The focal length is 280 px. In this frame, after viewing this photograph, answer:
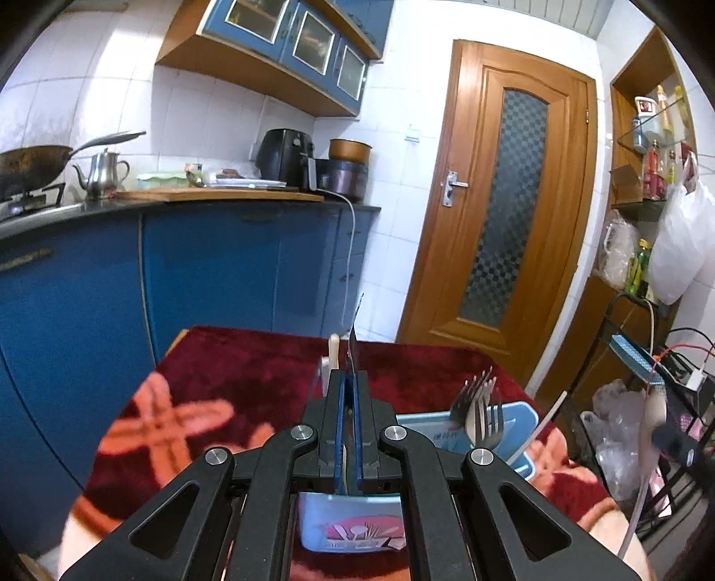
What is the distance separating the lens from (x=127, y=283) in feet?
1.399

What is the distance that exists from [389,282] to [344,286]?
291 millimetres

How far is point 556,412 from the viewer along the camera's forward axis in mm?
542

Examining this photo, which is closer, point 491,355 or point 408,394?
point 408,394

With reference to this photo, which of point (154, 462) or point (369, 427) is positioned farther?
point (154, 462)

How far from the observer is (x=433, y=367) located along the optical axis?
1.401ft

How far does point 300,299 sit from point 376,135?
1.025 m

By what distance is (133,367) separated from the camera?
1.578 feet

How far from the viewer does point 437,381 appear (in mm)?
393

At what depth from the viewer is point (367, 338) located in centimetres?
174.2

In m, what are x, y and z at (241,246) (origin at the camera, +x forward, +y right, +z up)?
(0.710, -0.304, 0.164)

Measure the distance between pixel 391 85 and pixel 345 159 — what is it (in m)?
0.589

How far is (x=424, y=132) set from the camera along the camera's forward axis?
1.229m

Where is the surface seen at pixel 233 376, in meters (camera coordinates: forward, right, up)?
(0.321, -0.149, -0.090)

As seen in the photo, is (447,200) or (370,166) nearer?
(447,200)

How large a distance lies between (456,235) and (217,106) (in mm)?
1273

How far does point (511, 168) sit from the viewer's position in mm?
1065
